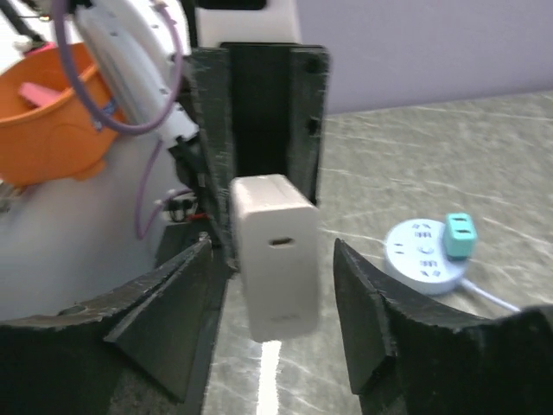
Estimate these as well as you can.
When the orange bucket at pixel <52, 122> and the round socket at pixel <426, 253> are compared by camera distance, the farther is the orange bucket.
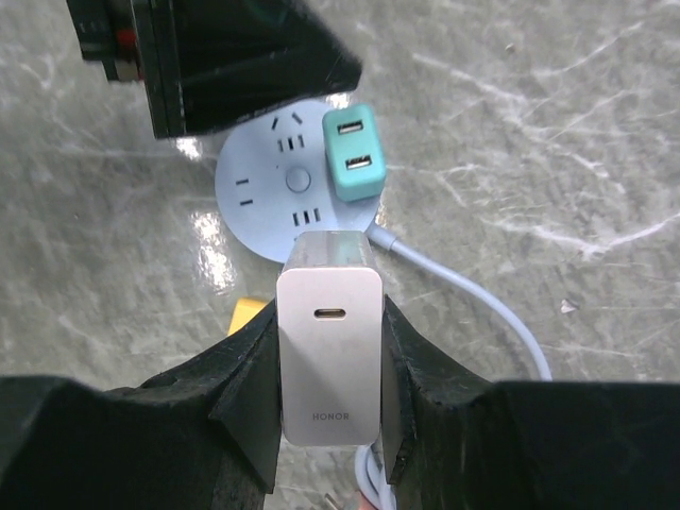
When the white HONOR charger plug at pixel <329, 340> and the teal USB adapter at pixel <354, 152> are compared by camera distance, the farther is the teal USB adapter.
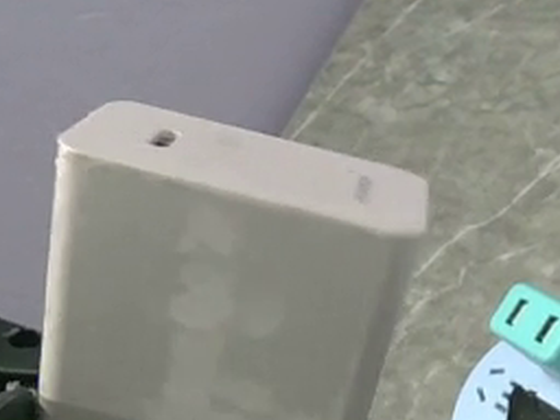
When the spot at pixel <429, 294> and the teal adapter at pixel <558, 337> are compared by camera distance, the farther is the spot at pixel <429, 294>.
